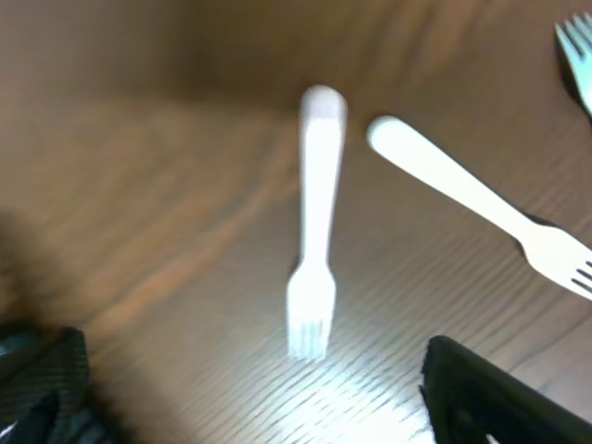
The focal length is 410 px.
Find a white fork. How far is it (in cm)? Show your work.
Position in the image: (310, 287)
Edge pixels: (307, 360), (324, 86)
Apparent size = √((324 − 307)² + (360 − 86)²) = 275 px
True size ≈ 16.9 cm
Depth = focal length × true size ÷ apparent size = 410 × 16.9 ÷ 275 = 25.2 cm
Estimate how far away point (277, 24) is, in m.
0.253
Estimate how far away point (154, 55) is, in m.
0.265
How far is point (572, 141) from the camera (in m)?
0.230
